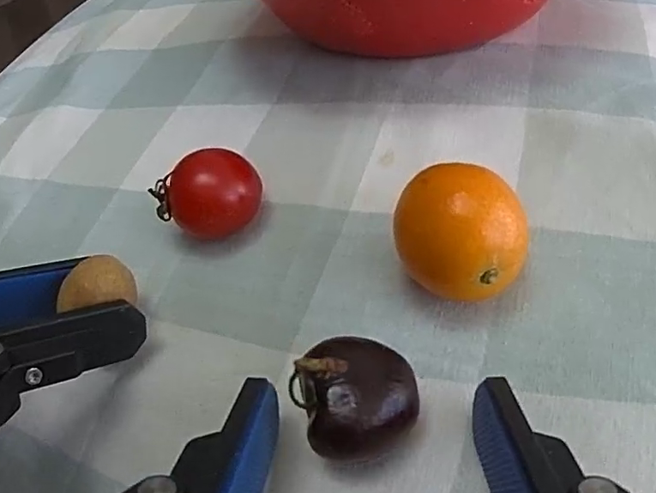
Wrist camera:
Question: Kindly provide the distance between the dark purple fruit near (358, 392) and the orange near (457, 217). Use cm.
Answer: Approximately 4.8 cm.

Question: Does the dark purple fruit near (358, 392) measure wider than 6 cm across? Reply YES or NO.
Answer: NO.

Question: need width of the tomato near (209, 194)
Use cm.
Answer: Approximately 3.1 cm.

Question: the orange near (457, 217), width
Use cm.
Answer: Approximately 3.4 cm.

Question: what depth is the orange near (457, 217) at
Use cm.
Answer: Approximately 12.7 cm.

